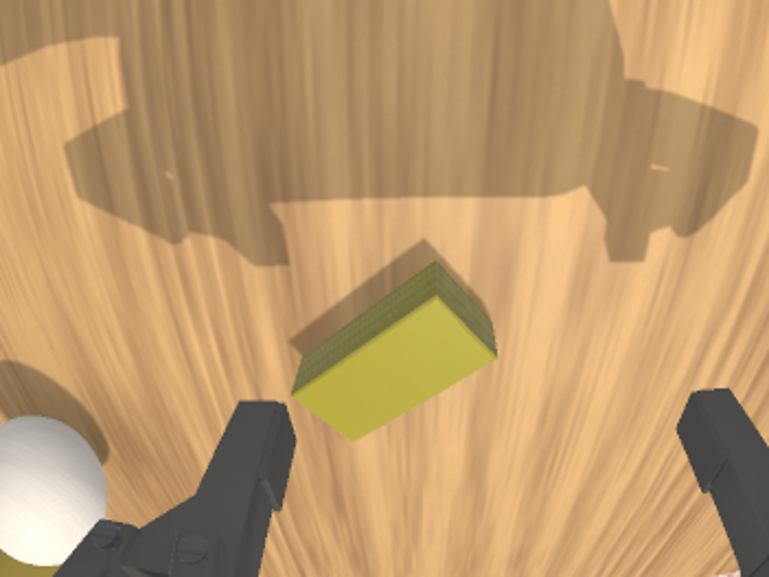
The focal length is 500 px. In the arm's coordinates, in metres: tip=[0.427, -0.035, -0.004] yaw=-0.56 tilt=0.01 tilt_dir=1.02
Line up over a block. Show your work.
Block: at (395, 354)
Where the gripper would land: (478, 295)
Offset right in the picture: about -0.019 m
Offset up in the picture: about -0.005 m
Picture right, in the arm's axes = (cos(yaw), sin(yaw)) = (cos(-0.56), sin(-0.56)) = (0.847, -0.531)
Picture up, in the arm's axes = (-sin(yaw), cos(yaw)) = (0.531, 0.847)
Move = offset right * picture right + offset up * picture up = -0.019 * (0.847, -0.531) + (-0.005) * (0.531, 0.847) = (-0.019, 0.006) m
Target = tip + move = (0.427, -0.035) + (-0.019, 0.006) = (0.408, -0.029) m
Distance to move = sqrt((-0.019)^2 + 0.006^2) = 0.01992 m
Lined up before the move (within 0.02 m)? 0.01992 < 0.02, so yes
